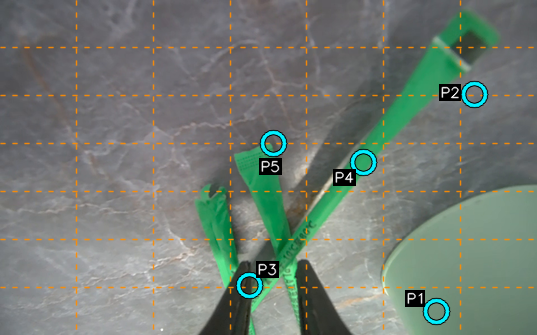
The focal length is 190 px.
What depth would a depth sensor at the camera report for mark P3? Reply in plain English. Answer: From the viewpoint of this photo, mark P3 is 3.4 inches away.
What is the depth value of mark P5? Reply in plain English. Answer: Measured from the camera, mark P5 is 2.8 inches away.
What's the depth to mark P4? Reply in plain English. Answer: The distance from the camera to mark P4 is 2.8 inches.
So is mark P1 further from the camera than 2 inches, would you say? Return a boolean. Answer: true
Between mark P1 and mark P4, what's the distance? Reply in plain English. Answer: The straight-line distance between mark P1 and mark P4 is 3.1 inches.
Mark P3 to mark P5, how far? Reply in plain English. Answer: The vector from mark P3 to mark P5 has a length of 2.4 inches.
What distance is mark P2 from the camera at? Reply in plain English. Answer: Mark P2 is at a depth of 2.6 inches.
